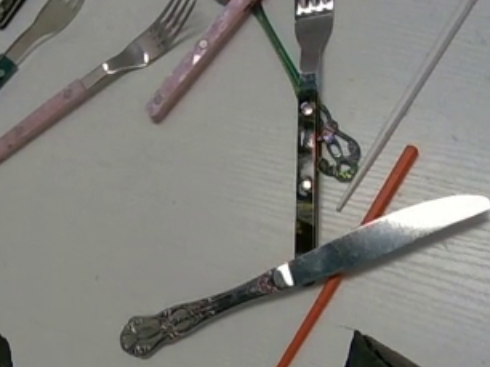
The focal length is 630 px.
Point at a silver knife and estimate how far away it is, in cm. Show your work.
Pixel: (388, 234)
Endpoints: (122, 344), (477, 195)
Size in pixels = sqrt((477 - 122)^2 + (344 - 195)^2) = 385 px
Real size: about 22.7 cm
Distance from the camera = focal length * real size / size in pixels = 630 * 22.7 / 385 = 37.1 cm
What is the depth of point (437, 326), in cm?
33.7
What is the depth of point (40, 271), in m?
0.438
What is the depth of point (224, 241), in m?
0.390
